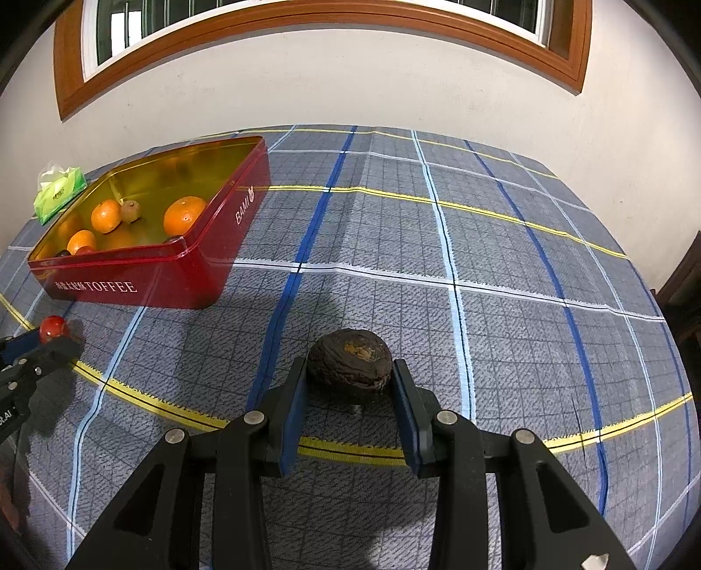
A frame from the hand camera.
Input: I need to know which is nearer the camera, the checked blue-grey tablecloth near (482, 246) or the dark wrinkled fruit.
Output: The dark wrinkled fruit.
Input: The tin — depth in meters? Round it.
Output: Approx. 0.13m.
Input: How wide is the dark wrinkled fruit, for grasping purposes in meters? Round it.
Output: Approx. 0.04m.
